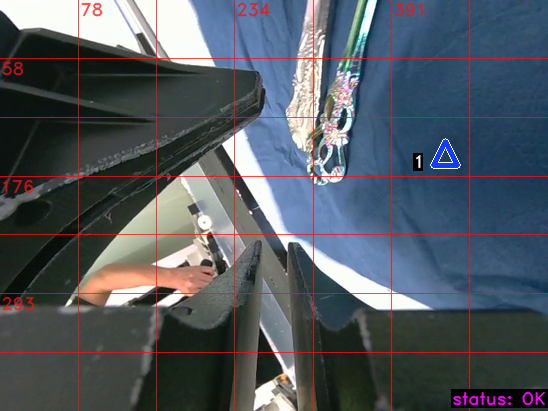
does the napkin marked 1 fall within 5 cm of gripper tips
nope

